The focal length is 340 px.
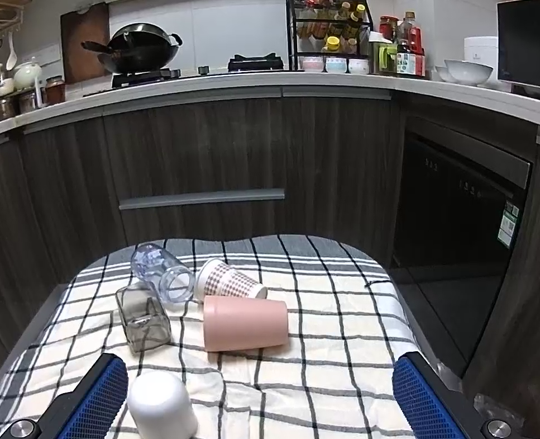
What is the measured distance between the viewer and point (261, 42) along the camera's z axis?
1453mm

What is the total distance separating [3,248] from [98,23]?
1.13 meters

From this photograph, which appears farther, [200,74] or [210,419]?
[200,74]

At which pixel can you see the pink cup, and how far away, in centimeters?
(245, 324), 40.4 centimeters

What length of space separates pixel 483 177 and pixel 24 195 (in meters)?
1.45

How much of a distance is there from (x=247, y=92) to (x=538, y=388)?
41.79 inches

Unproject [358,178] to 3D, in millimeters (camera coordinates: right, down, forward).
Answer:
(300, -143, 1147)

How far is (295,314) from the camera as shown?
49.7 cm

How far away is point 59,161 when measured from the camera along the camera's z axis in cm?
106.4

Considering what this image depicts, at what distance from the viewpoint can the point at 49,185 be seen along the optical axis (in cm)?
109.5

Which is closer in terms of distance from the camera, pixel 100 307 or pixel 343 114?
pixel 100 307

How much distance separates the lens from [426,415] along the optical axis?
0.08m

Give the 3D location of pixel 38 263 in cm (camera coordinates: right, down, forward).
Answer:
(-91.9, 14.8, 113.9)

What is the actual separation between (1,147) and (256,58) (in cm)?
98.2

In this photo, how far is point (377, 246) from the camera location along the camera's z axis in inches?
49.10

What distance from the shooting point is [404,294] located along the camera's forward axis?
3.703 feet

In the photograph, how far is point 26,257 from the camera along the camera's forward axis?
1.06 meters

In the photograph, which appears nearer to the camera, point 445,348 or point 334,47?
point 445,348
